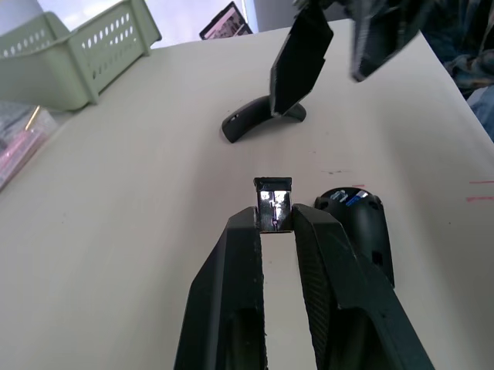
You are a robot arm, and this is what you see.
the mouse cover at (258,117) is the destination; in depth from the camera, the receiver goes farther
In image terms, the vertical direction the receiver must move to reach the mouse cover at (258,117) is up.
